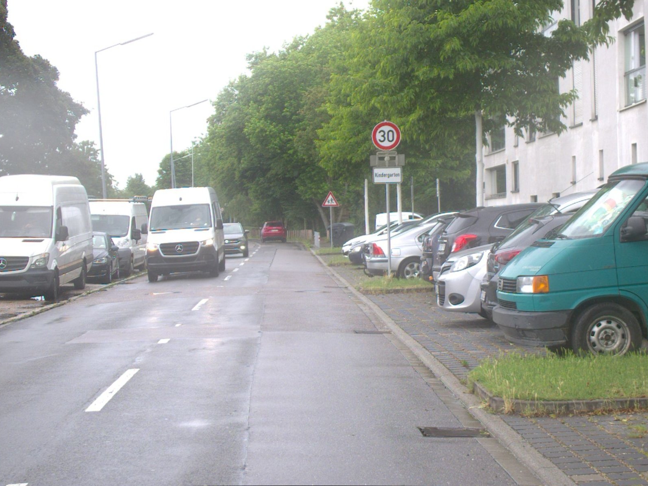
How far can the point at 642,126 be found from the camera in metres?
38.8

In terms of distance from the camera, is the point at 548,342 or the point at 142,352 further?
the point at 142,352

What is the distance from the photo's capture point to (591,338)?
12.8 m

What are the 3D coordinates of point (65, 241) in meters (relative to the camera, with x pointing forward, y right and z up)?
(30.24, -5.64, 0.04)

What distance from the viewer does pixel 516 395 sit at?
10.6 m

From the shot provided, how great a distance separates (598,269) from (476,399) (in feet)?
7.09

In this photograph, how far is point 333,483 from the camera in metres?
7.88

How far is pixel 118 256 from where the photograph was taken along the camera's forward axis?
3884 centimetres

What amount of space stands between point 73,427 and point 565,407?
362 centimetres

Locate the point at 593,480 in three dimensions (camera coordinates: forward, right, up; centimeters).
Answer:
(778, 150, -131)

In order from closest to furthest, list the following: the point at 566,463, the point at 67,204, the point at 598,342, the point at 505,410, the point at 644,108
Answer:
the point at 566,463 → the point at 505,410 → the point at 598,342 → the point at 67,204 → the point at 644,108

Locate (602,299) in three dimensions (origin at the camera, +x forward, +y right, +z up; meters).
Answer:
(12.98, 2.60, -0.52)

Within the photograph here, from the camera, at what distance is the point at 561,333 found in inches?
505

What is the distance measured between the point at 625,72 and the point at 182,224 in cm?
1360

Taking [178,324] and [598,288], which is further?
[178,324]

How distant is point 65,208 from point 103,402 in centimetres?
2011

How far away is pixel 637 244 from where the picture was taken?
42.1 ft

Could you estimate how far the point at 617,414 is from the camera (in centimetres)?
1021

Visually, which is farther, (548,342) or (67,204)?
(67,204)

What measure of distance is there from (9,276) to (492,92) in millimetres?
10818

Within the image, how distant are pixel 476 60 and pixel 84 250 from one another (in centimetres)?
1102

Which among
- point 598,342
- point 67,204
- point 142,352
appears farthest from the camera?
point 67,204

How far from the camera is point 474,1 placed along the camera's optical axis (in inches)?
1106
